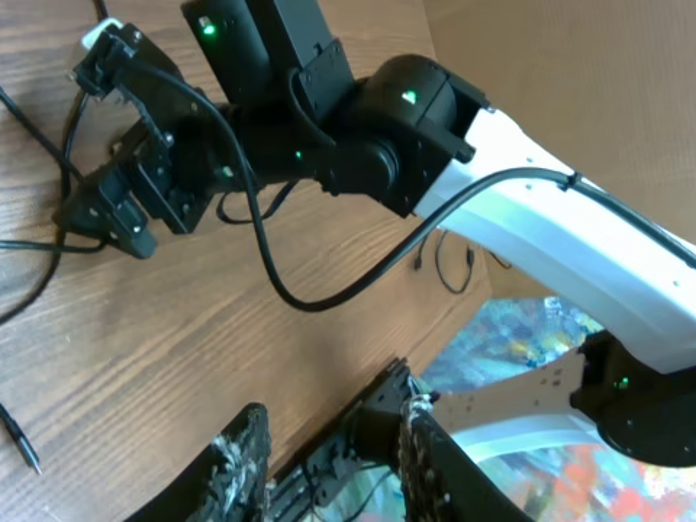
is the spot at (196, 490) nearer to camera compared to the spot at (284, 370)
Yes

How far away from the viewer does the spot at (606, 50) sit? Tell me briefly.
It's 777 mm away.

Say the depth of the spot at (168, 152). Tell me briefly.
Depth: 317 mm.

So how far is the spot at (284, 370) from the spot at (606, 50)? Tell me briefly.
Straight line: 727 mm.

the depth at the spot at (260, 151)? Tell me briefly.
Somewhere near 298 mm.

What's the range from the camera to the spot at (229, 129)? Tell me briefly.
290 mm.

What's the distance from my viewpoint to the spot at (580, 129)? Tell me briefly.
Approximately 837 mm.

